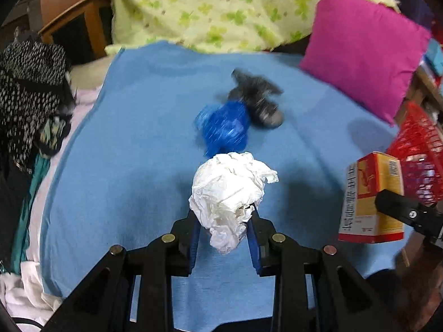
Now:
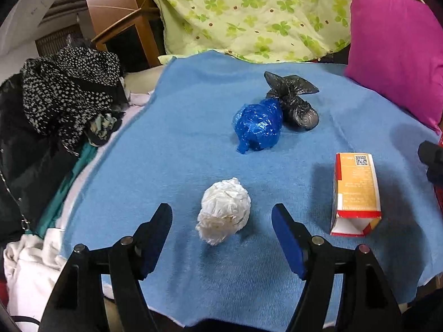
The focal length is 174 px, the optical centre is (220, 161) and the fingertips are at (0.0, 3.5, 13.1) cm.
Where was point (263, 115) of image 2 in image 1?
[234, 120]
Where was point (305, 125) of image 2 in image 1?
[271, 125]
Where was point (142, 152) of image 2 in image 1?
[101, 163]
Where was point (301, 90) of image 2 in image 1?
[267, 91]
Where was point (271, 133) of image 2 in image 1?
[241, 139]
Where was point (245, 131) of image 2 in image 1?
[216, 138]
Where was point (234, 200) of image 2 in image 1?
[226, 206]
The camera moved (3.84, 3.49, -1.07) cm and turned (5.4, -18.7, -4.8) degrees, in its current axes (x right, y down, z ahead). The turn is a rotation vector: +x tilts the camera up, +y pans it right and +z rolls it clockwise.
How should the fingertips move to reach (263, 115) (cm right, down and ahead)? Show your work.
Same point in image 1: (234, 120)
Lens distortion: small
With the camera's turn undone = (234, 120) rotated by (-5.4, 18.7, 4.8) degrees = (297, 138)
Shift in x = 297 - 263 = 34 px
Pixels from centre = 297 - 220 = 77 px
Depth = (focal length × move right - pixels from centre × move ahead) / shift = (174 × 3.84 - 77 × (-1.07)) / 34 = (668.16 - (-82.39)) / 34 = 750.55 / 34 = 22.1 cm
Right of the camera ≈ 5.8 cm
Down from the camera ≈ -6.2 cm
From the fingertips = (right, down, depth) - fingertips = (5.8, -6.2, 22.1) - (0.0, 3.5, 13.1) = (5.8, -9.7, 9.0) cm
Between the fingers? no
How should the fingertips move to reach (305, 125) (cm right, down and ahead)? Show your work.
Same point in image 1: (271, 125)
Lens distortion: too large to triangulate
Depth by eye ≈ 24.9 cm
Right of the camera ≈ 13.5 cm
Down from the camera ≈ -5.7 cm
From the fingertips = (right, down, depth) - fingertips = (13.5, -5.7, 24.9) - (0.0, 3.5, 13.1) = (13.5, -9.2, 11.8) cm
Between the fingers? no
